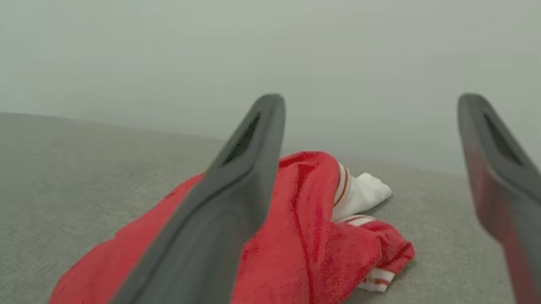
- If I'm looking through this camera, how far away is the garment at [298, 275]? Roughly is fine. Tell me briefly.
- The range from the camera to the garment at [298, 275] is 268 millimetres.
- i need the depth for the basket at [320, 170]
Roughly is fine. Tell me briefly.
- I don't see the basket anywhere in the frame.
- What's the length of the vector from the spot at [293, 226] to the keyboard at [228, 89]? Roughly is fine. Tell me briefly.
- I can't see the keyboard here.
